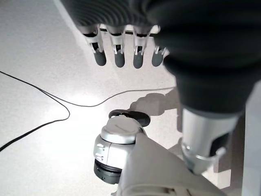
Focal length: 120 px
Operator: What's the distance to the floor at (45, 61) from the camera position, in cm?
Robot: Maybe 56.8 centimetres.
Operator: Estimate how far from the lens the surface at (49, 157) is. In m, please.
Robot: It's 0.541 metres away.
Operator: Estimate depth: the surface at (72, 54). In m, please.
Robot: Somewhere near 0.565 metres.
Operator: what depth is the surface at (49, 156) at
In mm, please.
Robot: It's 542 millimetres away.
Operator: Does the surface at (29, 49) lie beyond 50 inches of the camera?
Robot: no
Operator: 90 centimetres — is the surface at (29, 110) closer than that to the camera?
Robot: yes
